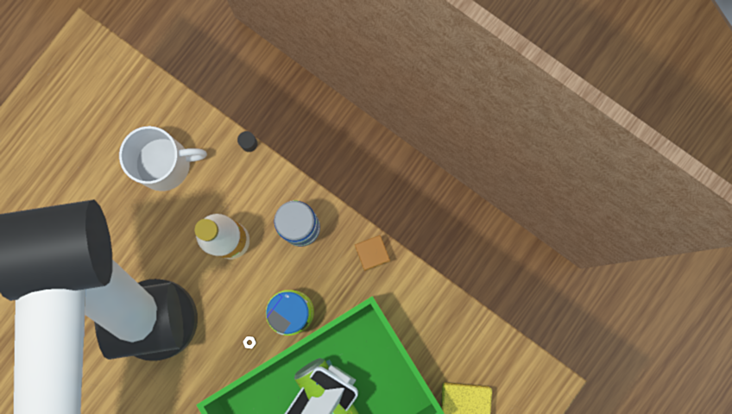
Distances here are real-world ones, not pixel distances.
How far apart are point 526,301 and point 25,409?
1411mm

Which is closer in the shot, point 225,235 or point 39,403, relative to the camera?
point 39,403

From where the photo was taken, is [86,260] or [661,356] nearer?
[86,260]

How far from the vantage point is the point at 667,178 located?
1231mm

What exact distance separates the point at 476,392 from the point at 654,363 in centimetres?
94.6

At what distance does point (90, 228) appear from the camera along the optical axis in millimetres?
1006

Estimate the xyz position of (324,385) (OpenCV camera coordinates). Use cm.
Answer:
(-6.0, 26.1, 137.0)

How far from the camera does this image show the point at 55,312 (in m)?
1.02

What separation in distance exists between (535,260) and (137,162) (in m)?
1.09

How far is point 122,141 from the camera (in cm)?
151.8

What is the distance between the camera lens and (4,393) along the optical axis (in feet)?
4.85

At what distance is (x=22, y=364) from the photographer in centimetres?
104.4

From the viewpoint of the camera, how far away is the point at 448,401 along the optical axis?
1436 millimetres

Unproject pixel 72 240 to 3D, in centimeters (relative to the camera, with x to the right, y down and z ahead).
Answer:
(-31.0, 3.5, 98.7)

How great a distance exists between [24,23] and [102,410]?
4.005 feet

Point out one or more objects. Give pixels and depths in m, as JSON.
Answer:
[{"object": "cylinder", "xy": [247, 141], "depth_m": 1.477}, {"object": "jar", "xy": [289, 312], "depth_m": 1.387}]

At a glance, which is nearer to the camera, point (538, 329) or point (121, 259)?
point (121, 259)

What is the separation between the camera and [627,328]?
7.329 feet
